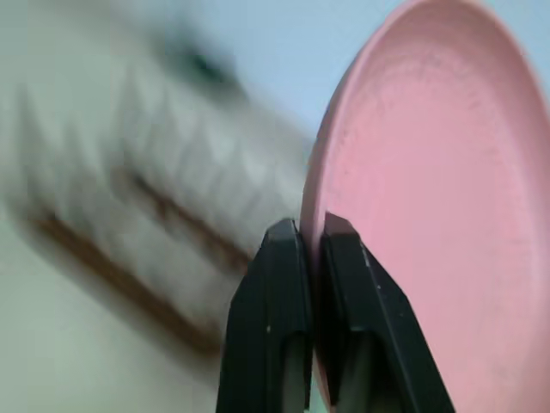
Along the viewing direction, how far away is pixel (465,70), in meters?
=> 0.155
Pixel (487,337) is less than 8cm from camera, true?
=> no
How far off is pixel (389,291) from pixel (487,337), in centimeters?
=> 12.9
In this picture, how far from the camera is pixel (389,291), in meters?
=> 0.067
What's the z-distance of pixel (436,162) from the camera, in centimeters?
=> 15.1
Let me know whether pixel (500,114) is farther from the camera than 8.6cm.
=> yes
